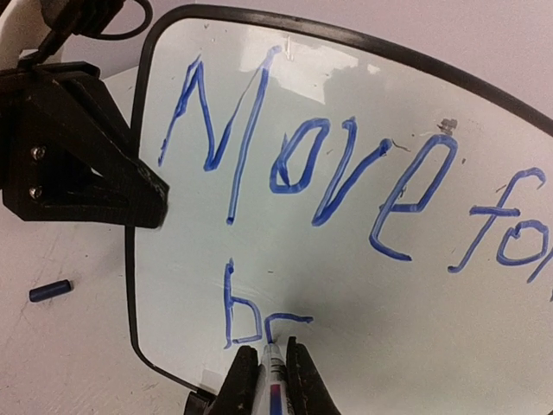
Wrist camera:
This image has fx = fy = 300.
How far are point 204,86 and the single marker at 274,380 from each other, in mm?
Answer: 103
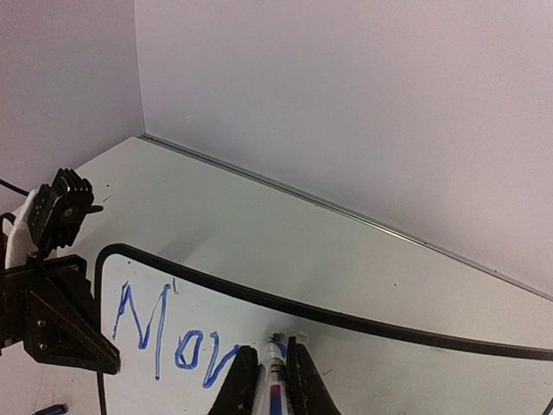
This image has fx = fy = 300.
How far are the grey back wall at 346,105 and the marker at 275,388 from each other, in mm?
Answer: 434
